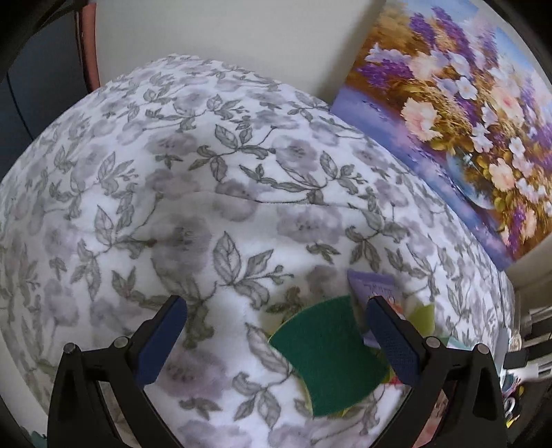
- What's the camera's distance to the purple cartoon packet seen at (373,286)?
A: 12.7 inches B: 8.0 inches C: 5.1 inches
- B
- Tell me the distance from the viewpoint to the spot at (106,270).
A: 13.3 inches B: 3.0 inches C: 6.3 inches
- C
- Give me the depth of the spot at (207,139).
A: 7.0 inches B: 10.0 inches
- B
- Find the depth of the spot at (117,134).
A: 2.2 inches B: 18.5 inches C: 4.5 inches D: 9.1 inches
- D
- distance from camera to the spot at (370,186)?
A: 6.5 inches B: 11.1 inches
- B
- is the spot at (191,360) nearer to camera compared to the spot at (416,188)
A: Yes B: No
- A
